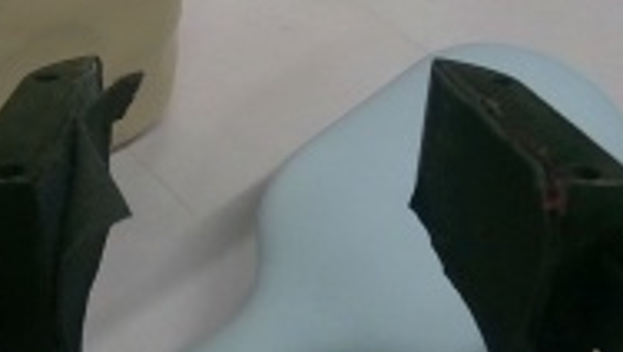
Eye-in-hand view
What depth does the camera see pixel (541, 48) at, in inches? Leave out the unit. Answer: 11.7
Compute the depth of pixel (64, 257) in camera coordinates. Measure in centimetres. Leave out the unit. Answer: 8.3
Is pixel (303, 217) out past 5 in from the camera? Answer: yes
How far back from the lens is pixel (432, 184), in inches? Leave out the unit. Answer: 4.4
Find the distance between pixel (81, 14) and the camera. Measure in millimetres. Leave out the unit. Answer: 166
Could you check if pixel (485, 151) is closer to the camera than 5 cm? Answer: no
